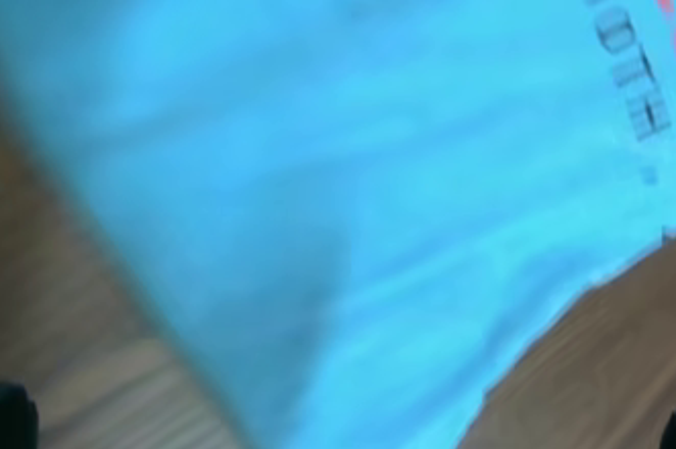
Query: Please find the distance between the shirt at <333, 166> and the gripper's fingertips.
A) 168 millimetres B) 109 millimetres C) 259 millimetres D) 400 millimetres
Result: B)
